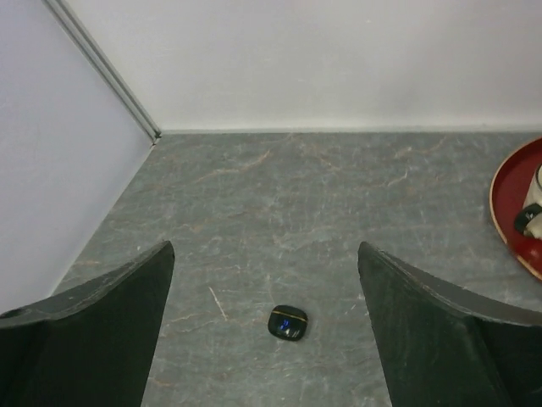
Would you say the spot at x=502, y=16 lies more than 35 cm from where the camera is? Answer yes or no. yes
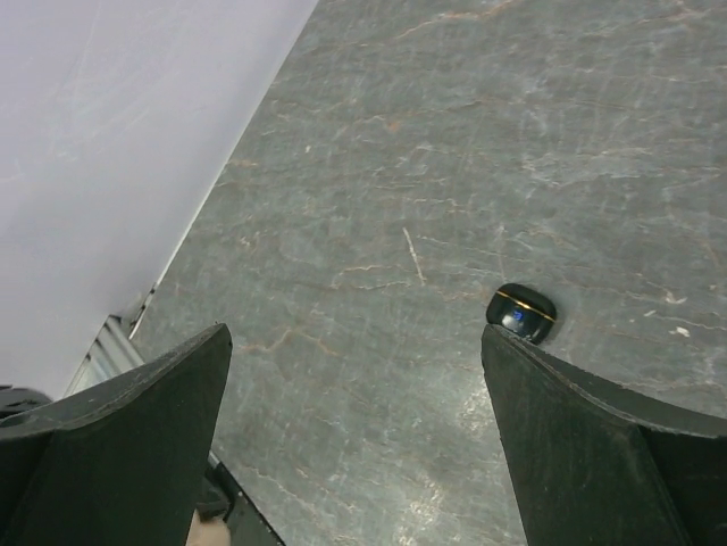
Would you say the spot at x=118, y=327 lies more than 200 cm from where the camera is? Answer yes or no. no
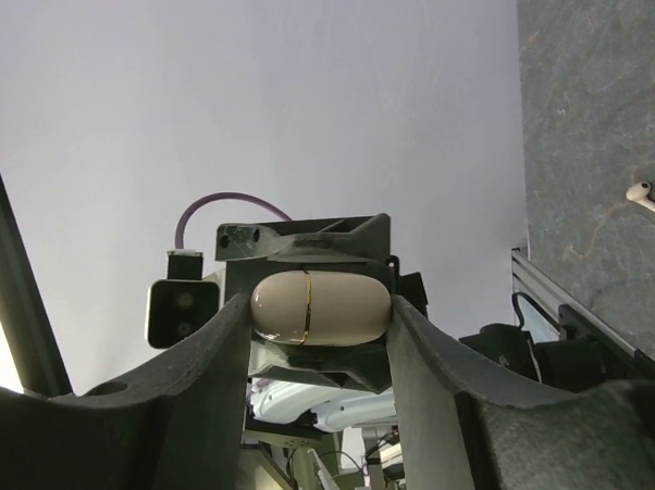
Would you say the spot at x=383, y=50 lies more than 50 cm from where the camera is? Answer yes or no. yes
